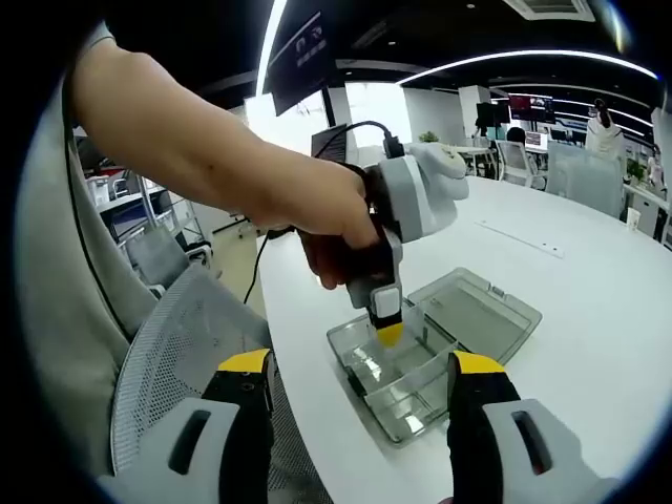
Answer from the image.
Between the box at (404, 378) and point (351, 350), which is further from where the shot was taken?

point (351, 350)

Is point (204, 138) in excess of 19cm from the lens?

no

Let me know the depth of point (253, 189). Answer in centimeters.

12.5cm

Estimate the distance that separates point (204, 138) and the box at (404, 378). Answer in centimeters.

25.2cm

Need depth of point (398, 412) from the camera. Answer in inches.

7.6in

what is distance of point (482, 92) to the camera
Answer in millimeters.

3791mm

